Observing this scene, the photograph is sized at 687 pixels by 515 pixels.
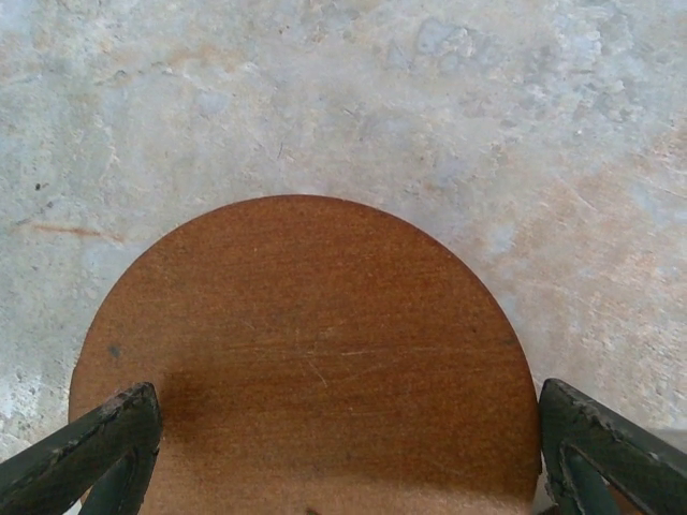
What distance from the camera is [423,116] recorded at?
104 millimetres

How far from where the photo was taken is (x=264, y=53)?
0.11m

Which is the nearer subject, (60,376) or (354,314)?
(354,314)

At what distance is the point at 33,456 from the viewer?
6.4 cm

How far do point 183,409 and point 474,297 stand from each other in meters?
0.07

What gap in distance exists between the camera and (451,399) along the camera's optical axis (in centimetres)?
9.2

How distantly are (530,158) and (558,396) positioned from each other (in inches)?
2.16

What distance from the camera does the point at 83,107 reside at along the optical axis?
0.371 ft

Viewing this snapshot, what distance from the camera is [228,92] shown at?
0.11m

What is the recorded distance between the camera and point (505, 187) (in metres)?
0.10

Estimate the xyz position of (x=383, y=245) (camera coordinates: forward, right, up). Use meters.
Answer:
(0.093, 0.009, 0.003)

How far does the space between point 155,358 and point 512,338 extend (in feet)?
0.27

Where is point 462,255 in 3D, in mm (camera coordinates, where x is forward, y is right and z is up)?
(103, 29, 1)

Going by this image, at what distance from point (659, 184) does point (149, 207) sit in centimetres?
12.7

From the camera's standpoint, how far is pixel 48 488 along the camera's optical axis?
62 mm

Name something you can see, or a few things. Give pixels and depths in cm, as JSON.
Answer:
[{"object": "round wooden coaster", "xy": [311, 343], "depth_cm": 9.5}]
